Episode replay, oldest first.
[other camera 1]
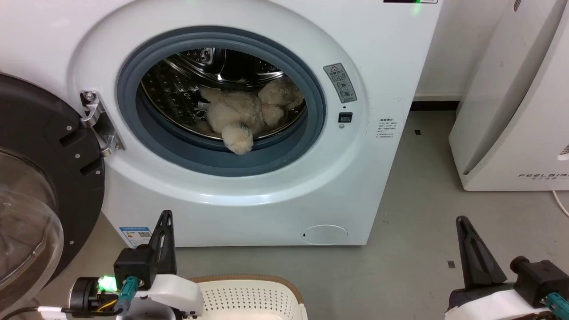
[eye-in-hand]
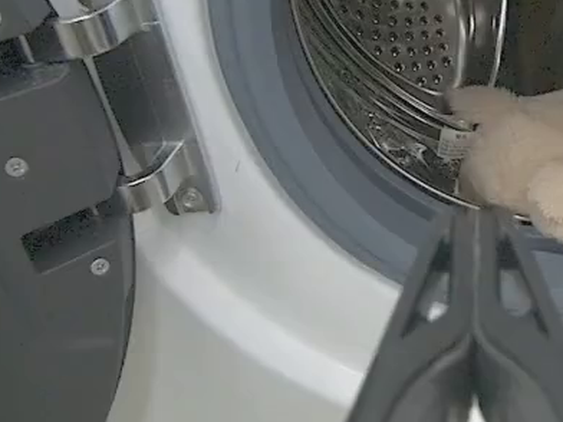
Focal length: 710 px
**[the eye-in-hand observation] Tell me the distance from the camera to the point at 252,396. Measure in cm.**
44.0

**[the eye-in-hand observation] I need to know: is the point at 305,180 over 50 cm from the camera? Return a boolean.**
false

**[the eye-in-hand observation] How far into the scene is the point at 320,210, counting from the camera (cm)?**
37.9

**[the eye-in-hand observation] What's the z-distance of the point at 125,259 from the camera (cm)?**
35.3

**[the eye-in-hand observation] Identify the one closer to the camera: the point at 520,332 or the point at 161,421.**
point at 520,332

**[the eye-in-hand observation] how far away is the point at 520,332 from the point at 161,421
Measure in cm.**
42.1

